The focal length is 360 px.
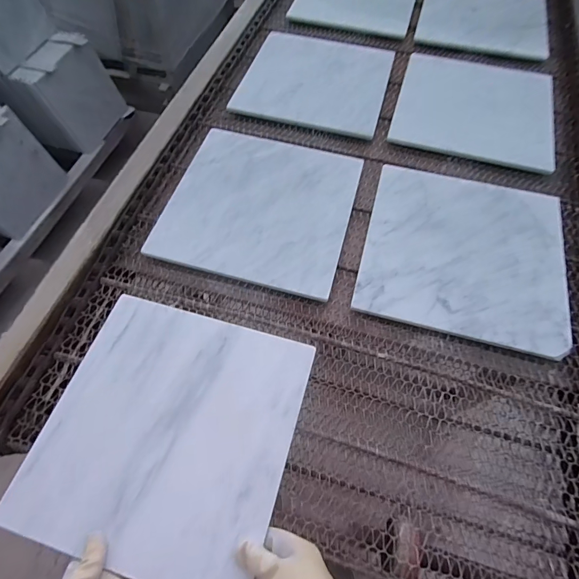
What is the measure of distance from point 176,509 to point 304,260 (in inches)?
14.32

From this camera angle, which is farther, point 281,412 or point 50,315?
point 50,315

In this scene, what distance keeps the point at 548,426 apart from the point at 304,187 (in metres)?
0.495

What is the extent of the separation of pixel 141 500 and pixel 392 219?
531 millimetres

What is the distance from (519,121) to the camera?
0.705 metres

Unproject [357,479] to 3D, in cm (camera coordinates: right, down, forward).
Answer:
(8.2, 23.1, 44.1)

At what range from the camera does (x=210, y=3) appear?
1690 mm

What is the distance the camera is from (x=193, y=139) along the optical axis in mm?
706

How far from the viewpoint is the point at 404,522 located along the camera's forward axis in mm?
418

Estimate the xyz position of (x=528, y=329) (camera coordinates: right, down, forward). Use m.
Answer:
(0.332, 0.056, 0.504)

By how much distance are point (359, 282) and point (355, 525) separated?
0.312 meters

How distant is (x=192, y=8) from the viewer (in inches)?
63.04

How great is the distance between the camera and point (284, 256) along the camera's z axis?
1.849ft

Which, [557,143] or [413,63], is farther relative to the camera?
[413,63]

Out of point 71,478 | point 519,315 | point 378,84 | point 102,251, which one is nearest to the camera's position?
point 71,478

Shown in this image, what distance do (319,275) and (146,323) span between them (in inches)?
10.32

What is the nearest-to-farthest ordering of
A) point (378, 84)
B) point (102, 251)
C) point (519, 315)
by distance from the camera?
point (519, 315)
point (102, 251)
point (378, 84)

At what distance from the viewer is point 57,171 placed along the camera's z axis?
136.3 cm

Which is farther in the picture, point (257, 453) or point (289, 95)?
point (289, 95)

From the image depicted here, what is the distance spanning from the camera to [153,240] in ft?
1.894

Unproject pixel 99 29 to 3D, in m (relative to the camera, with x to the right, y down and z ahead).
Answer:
(-0.919, -1.263, 1.760)

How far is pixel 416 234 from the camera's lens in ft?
1.937

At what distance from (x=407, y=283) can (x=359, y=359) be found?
136 millimetres
